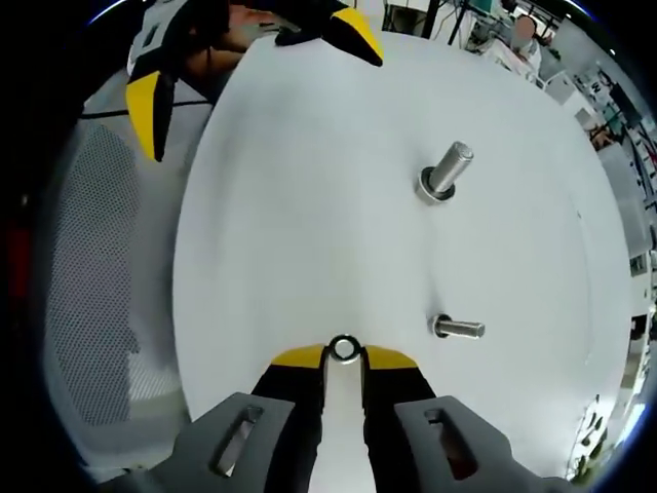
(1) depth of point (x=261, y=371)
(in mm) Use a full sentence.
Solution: Looking through the camera, point (x=261, y=371) is about 149 mm away.
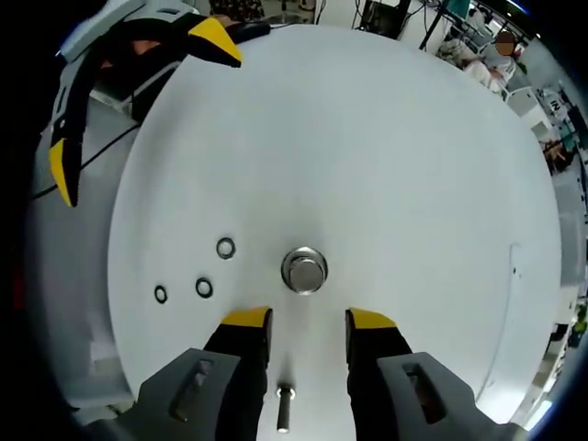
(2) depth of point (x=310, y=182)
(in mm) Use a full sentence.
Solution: Looking through the camera, point (x=310, y=182) is about 171 mm away.
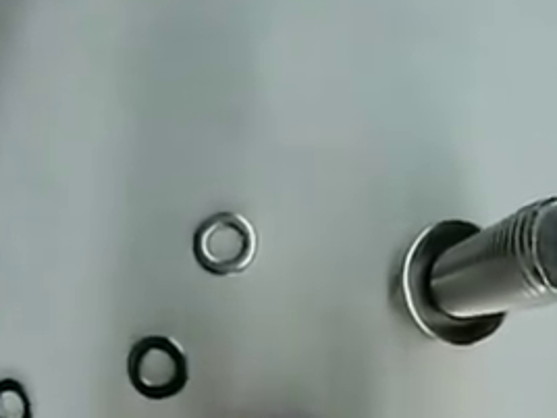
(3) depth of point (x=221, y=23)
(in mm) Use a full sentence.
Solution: Looking through the camera, point (x=221, y=23) is about 157 mm away.
